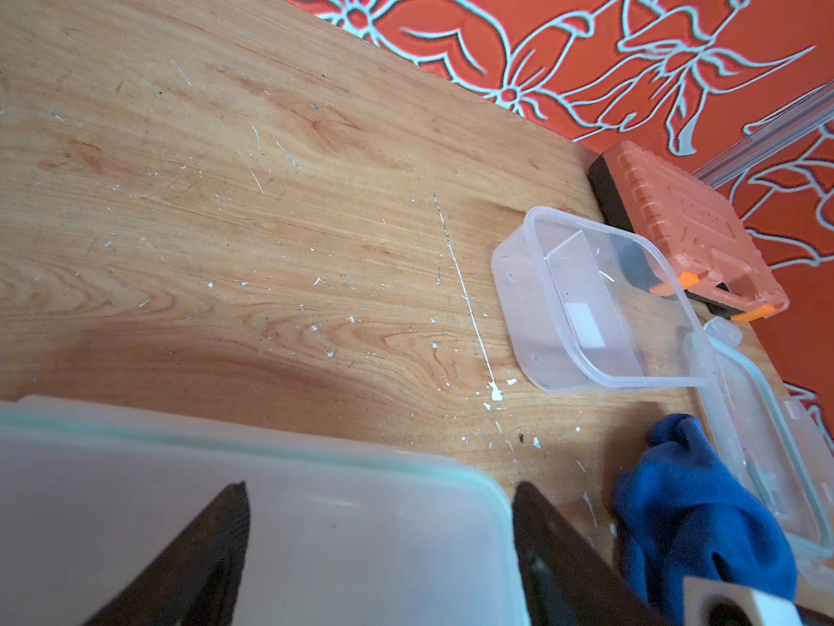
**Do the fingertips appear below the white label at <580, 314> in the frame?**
Yes.

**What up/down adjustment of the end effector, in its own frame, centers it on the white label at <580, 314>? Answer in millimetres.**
It's 77 mm down.

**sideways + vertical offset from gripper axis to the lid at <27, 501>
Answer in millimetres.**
It's 132 mm left and 36 mm down.

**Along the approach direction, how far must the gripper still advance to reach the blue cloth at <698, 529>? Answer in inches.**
2.9 in forward.

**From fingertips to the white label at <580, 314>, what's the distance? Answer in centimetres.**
Distance is 32.6 cm.

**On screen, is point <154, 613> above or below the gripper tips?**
Point <154, 613> appears below the gripper tips in the shot.

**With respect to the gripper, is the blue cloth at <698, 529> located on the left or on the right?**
right

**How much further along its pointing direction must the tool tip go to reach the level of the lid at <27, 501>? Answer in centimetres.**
That'd be 2.5 cm.

